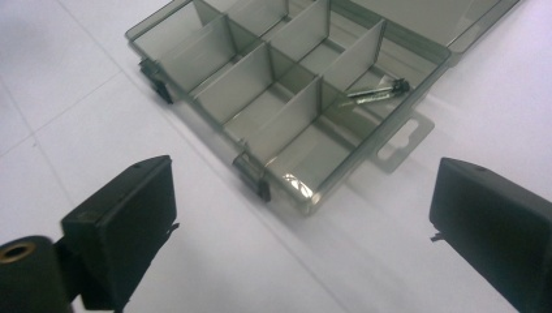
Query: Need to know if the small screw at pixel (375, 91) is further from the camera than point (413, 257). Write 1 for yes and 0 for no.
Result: 1
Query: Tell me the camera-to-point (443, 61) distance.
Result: 165mm
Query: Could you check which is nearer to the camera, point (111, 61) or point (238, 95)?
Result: point (238, 95)
